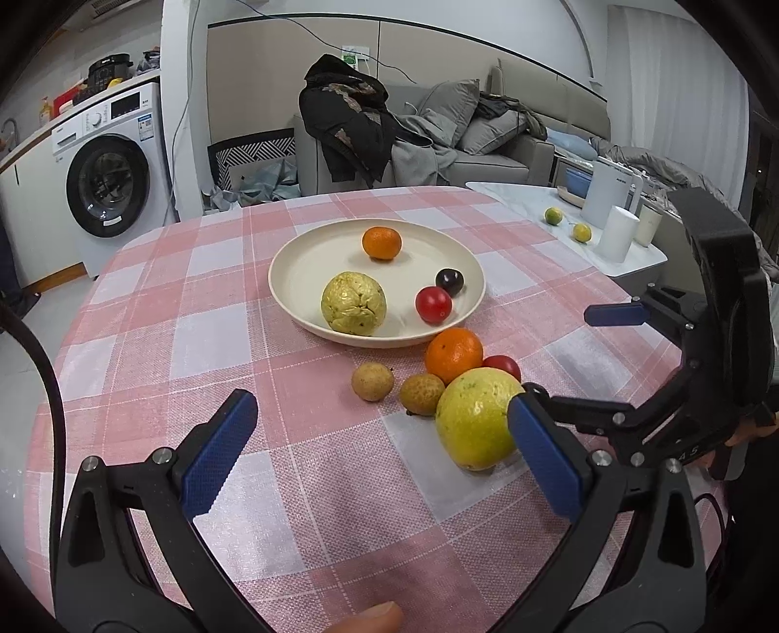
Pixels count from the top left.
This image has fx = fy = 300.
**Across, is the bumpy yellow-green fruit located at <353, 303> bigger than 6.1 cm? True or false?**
False.

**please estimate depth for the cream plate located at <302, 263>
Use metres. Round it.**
0.29 m.

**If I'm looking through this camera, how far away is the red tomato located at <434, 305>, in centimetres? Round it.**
23 cm.

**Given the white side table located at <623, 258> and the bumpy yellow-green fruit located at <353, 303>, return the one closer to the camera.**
The bumpy yellow-green fruit.

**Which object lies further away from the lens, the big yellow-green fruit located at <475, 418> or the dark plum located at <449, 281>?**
The dark plum.

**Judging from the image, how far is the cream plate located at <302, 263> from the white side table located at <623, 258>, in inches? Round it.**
29 in.

